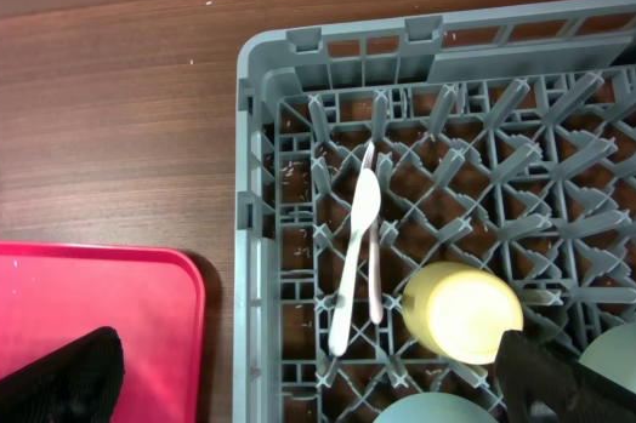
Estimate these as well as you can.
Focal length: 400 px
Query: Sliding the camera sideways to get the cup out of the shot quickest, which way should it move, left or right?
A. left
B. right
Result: A. left
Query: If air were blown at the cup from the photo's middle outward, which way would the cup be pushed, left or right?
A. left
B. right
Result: B. right
